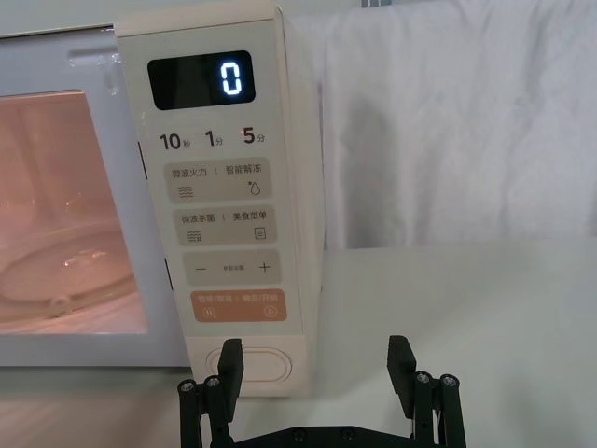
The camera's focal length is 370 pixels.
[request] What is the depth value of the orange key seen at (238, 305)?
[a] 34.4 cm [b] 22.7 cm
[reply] [b]
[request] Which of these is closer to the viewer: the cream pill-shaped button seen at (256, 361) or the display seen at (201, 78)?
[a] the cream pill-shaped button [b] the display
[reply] [b]
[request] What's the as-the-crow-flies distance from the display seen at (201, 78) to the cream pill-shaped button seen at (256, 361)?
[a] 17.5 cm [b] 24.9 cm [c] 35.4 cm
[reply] [a]
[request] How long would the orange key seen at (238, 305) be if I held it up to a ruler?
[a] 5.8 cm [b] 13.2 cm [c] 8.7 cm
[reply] [a]
